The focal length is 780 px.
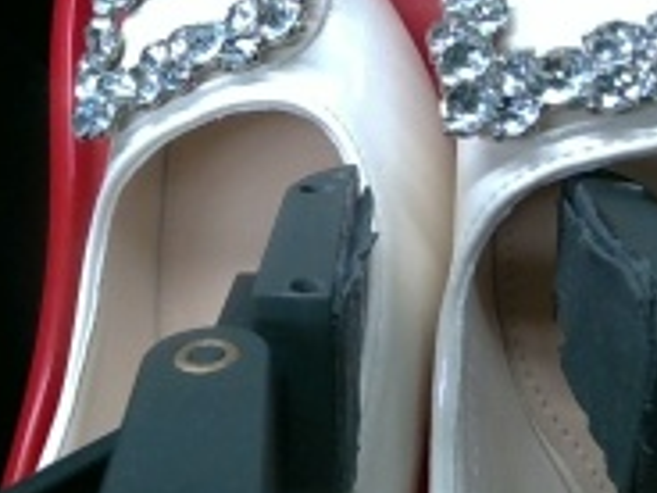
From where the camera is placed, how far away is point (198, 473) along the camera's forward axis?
0.060 metres

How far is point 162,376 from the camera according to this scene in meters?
0.070

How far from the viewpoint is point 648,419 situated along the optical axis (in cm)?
7.5

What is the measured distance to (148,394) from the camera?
0.068m

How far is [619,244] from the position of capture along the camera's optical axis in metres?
0.081

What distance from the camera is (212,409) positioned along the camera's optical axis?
0.217 ft

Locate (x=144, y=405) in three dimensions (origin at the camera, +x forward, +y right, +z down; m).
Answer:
(0.067, -0.015, 0.013)

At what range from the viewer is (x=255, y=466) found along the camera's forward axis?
6.0cm

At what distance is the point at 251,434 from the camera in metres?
0.063

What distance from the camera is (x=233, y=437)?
0.063 metres

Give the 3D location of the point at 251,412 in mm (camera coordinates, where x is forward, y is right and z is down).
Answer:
(66, -6, 13)

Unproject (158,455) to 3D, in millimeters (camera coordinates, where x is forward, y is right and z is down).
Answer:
(62, -13, 16)
